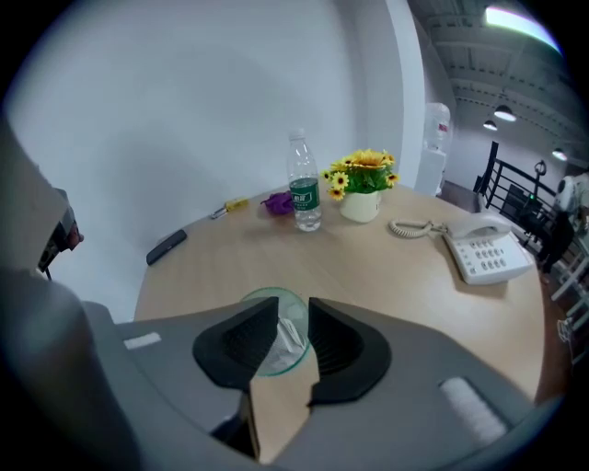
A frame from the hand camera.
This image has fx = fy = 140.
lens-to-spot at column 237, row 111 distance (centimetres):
41
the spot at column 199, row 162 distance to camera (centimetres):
44
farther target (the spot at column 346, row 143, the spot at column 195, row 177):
spot at column 346, row 143
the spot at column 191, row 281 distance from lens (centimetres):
28
